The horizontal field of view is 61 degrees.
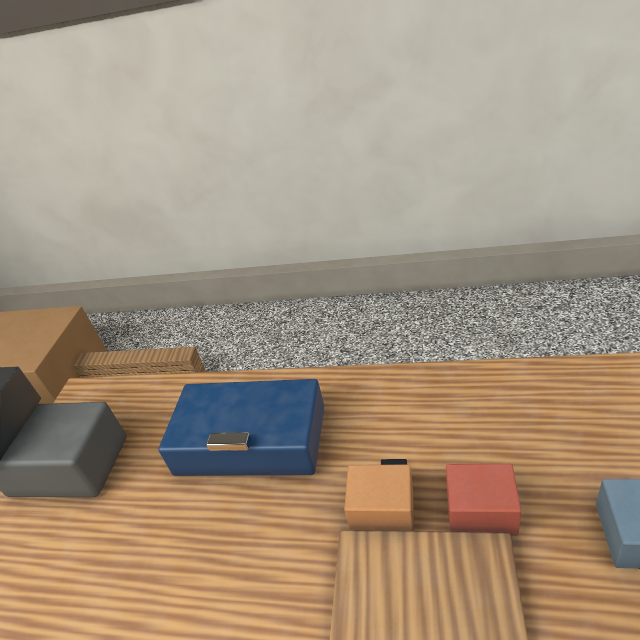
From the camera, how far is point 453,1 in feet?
7.089

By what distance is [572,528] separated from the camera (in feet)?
2.905

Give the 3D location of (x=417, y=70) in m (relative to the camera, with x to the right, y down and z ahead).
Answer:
(0.419, -1.073, 2.339)

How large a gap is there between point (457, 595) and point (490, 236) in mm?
2272

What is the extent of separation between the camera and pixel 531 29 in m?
2.192

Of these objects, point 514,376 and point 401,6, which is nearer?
point 514,376

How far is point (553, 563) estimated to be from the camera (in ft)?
2.784

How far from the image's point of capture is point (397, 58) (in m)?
2.318

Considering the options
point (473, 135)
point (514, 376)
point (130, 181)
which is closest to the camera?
point (514, 376)

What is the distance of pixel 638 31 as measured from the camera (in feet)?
7.071

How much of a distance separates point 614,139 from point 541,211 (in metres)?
0.435

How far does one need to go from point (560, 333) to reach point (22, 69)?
2.743 m

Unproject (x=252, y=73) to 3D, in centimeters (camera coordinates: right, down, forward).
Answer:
(-30.1, -109.9, 242.4)

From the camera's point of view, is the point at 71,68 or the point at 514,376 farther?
the point at 71,68

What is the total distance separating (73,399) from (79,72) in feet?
6.041

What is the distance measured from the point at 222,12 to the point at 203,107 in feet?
1.379

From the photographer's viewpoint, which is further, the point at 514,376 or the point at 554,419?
the point at 514,376

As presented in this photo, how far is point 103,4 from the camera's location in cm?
227.5

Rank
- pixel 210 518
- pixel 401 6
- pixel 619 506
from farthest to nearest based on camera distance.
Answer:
pixel 401 6, pixel 210 518, pixel 619 506

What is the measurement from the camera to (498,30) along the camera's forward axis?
86.92 inches

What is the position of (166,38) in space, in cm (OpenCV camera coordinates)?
(-66.9, -122.7, 237.1)

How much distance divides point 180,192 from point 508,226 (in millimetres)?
1702

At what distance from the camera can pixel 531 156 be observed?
252.2cm
